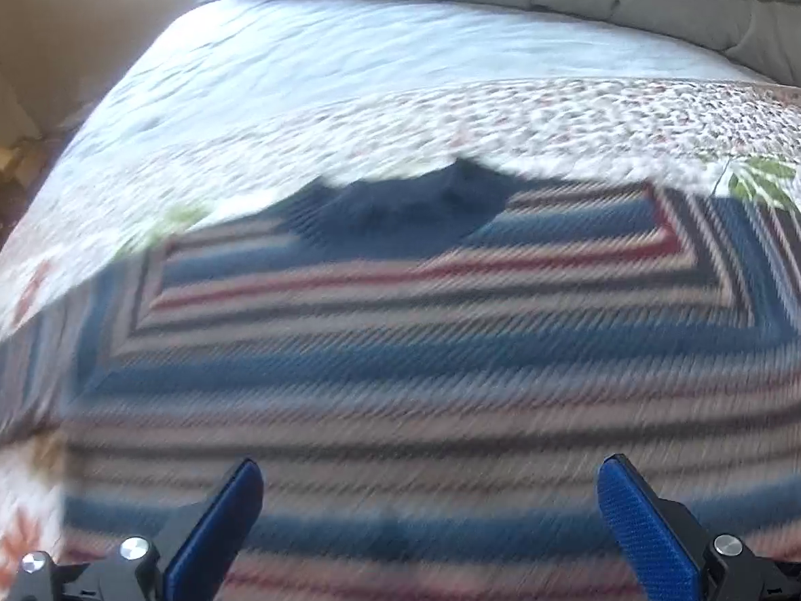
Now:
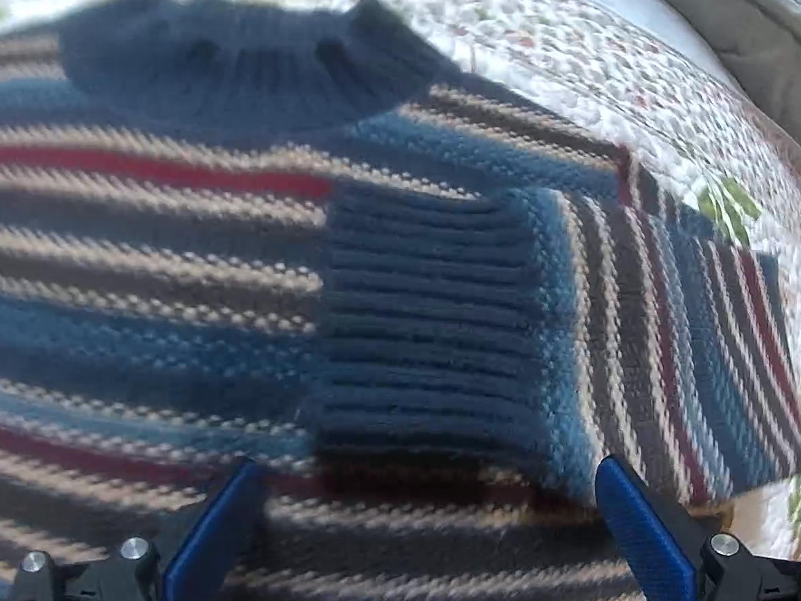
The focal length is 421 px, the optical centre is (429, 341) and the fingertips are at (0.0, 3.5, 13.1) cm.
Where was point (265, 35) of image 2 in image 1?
[407, 196]
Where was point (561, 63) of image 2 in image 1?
[593, 141]
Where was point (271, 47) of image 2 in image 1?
[415, 204]
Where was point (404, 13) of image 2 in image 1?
[482, 154]
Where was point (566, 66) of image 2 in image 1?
[597, 142]
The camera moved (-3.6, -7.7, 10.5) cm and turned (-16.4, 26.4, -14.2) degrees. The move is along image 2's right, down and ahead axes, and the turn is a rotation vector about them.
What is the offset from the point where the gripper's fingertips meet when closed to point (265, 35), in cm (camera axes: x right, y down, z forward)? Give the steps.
Same point in image 1: (407, 196)
Lens distortion: too large to triangulate
Depth ≈ 14.2 cm
Right of the camera ≈ -7.4 cm
Down from the camera ≈ -13.8 cm
From the fingertips = (right, down, depth) - fingertips = (-7.4, -13.8, 14.2) - (0.0, 3.5, 13.1) = (-7.4, -17.3, 1.1) cm
Between the fingers? no
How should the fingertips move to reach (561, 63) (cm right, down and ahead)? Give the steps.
Same point in image 1: (593, 141)
Lens distortion: too large to triangulate
Depth ≈ 23.4 cm
Right of the camera ≈ 9.2 cm
Down from the camera ≈ -19.3 cm
From the fingertips = (right, down, depth) - fingertips = (9.2, -19.3, 23.4) - (0.0, 3.5, 13.1) = (9.2, -22.8, 10.3) cm
Between the fingers? no
